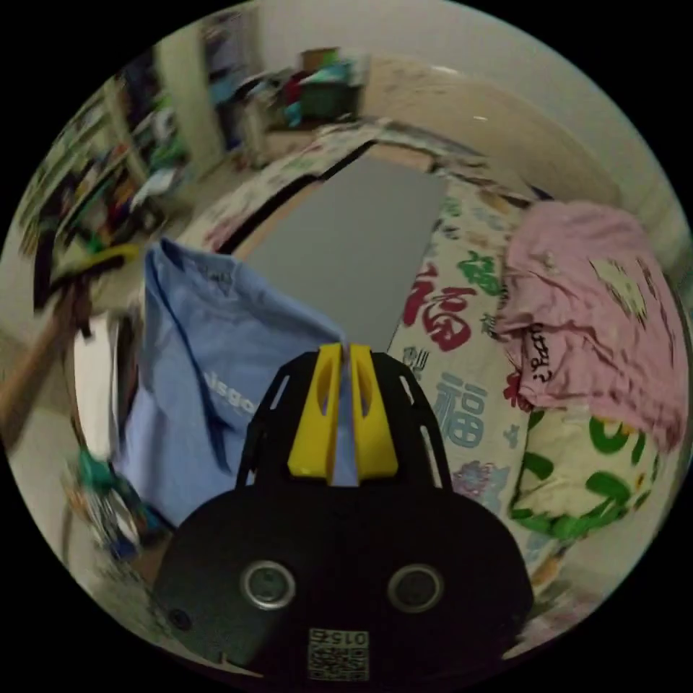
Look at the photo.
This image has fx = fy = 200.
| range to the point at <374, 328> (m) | 0.365 |
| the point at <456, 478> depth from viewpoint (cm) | 32.3 |
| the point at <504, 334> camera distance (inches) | 15.3 |
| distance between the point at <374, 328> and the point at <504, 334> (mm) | 319 |
